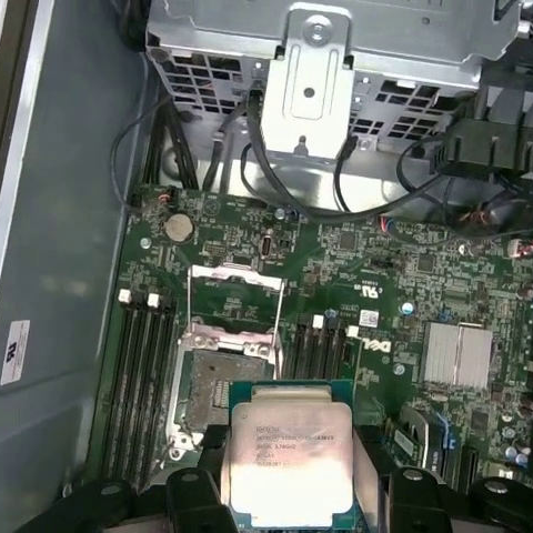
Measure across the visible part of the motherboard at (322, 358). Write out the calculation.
Actual span ≈ 30.2 cm
Endpoints: (107, 332), (525, 384)
Span in pixels = √((525 - 107)² + (384 - 332)²) = 421 px
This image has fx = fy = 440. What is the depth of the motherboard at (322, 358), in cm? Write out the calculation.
Distance from the camera = focal length · actual span / span in pixels = 440 · 30.2 / 421 = 31.6 cm
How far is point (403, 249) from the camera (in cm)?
32.1
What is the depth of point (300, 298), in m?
0.319
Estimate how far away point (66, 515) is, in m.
0.094
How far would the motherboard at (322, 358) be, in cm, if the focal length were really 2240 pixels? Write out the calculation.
Distance from the camera = focal length · actual span / span in pixels = 2240 · 30.2 / 421 = 160.7 cm
